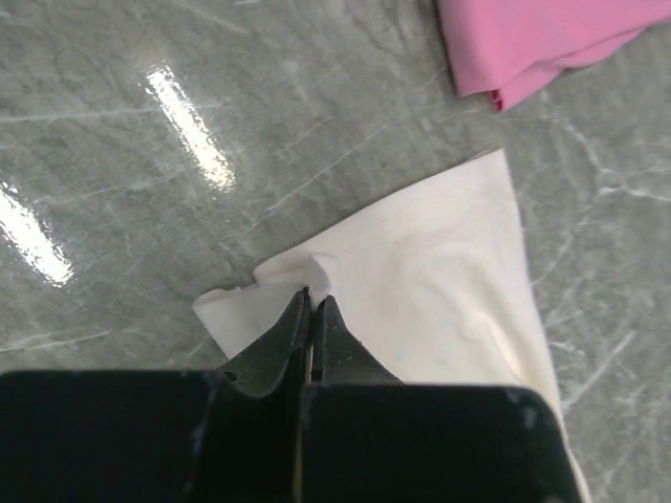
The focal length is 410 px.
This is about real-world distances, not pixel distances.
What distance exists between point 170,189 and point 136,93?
0.156 ft

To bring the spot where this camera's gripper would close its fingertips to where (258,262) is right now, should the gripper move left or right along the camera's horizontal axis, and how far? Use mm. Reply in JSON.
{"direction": "left", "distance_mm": 37}

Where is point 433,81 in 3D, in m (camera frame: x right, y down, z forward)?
(0.062, -0.108, 0.256)

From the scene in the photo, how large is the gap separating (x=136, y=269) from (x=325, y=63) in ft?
0.50

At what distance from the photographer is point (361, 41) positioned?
0.23 meters

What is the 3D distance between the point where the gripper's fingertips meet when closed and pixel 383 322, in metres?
0.12

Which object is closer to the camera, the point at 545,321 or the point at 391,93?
the point at 391,93

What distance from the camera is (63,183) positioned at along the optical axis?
0.19 meters

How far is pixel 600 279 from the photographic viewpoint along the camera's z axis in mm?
342

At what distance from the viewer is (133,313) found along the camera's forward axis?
21.2 centimetres

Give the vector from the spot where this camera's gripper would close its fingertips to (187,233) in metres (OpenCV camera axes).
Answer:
(-0.071, -0.029, 0.066)

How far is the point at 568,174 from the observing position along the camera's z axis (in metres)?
0.31

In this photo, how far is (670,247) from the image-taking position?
14.62 inches

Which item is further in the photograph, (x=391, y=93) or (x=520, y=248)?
(x=520, y=248)

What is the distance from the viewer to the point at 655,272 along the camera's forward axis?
0.37 meters

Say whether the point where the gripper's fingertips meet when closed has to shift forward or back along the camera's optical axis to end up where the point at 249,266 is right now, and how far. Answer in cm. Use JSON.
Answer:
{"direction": "forward", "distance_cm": 8.1}

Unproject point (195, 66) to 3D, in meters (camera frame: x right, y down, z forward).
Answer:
(-0.070, -0.094, 0.205)

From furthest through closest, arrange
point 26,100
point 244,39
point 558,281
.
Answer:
point 558,281 > point 244,39 > point 26,100

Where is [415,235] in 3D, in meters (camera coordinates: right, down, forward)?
(0.052, -0.012, 0.263)

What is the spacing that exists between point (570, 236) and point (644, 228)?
9.0 centimetres

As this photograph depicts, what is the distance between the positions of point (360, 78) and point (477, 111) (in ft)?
0.29

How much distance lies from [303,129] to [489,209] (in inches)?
5.62

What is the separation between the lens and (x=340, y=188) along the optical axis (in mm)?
243

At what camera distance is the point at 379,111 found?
0.24 meters

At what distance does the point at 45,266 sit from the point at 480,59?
251 millimetres

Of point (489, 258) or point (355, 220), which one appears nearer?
point (355, 220)

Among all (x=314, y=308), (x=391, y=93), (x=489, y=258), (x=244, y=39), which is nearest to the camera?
(x=314, y=308)
